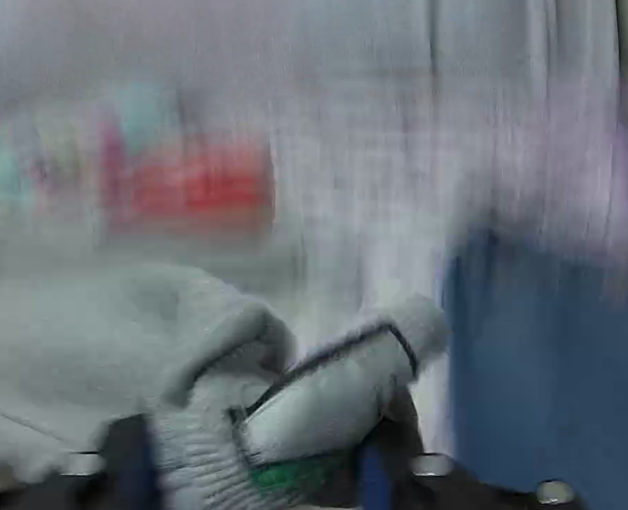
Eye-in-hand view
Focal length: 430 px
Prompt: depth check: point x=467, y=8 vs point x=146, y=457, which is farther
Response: point x=467, y=8

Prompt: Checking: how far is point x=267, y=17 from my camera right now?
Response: 86.3 cm

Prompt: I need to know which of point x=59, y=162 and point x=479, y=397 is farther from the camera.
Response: point x=59, y=162

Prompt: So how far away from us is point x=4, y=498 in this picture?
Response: 5.8 cm

